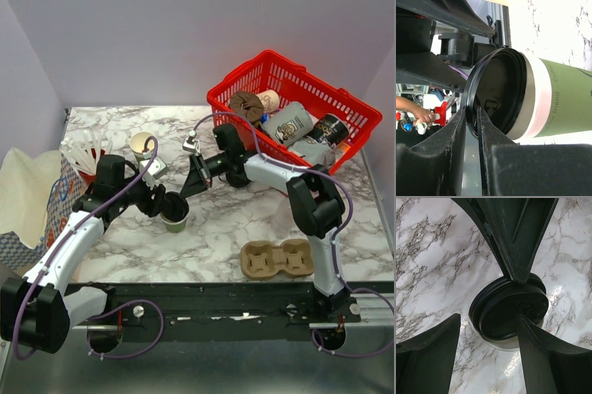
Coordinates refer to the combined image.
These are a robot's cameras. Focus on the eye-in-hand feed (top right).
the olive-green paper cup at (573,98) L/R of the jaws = right
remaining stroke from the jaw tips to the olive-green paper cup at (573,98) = 1cm
